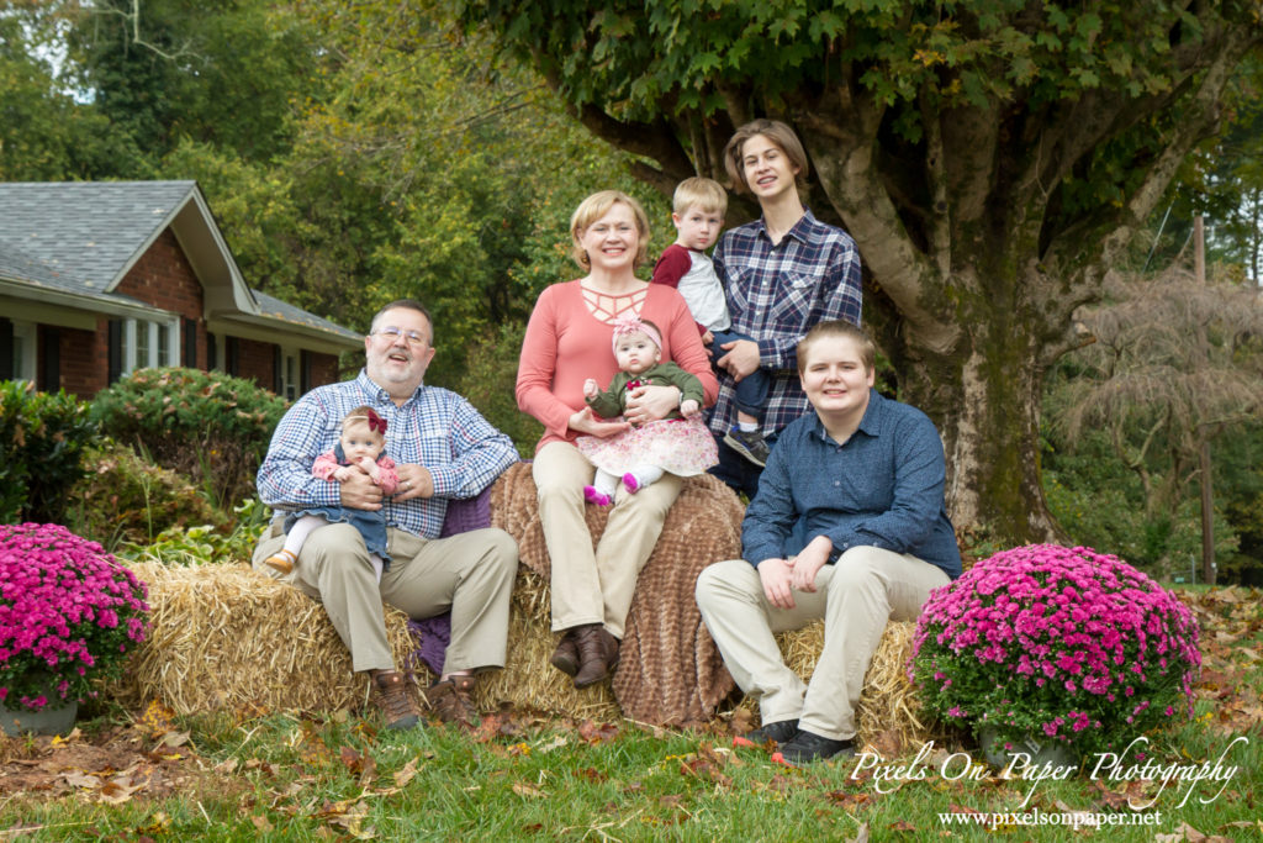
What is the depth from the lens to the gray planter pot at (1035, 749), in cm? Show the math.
Opposite edges: (979, 740), (1077, 765)
Real size parallel to the image plane ~ 32.7 cm
Size in pixels = sqrt((1077 - 979)**2 + (765 - 740)**2) = 101 px
Focal length ~ 1120 px
Distance = focal length * real size / size in pixels = 1120 * 32.7 / 101 = 362.6 cm
